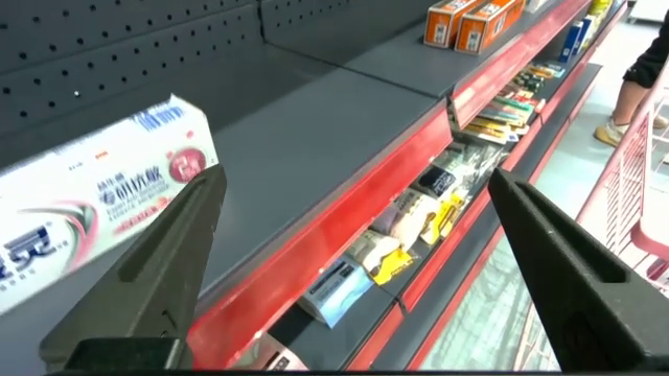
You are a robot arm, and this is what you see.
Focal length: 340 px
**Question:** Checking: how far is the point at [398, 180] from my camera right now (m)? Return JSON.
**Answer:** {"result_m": 0.320}

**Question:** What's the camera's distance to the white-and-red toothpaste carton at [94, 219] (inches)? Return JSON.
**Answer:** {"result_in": 8.8}

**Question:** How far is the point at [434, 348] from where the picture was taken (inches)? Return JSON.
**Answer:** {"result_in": 42.5}

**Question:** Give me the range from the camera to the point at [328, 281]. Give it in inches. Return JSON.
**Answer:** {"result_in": 25.2}

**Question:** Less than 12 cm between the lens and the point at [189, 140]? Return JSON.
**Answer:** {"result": false}

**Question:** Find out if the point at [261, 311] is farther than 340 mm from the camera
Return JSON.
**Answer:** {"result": false}

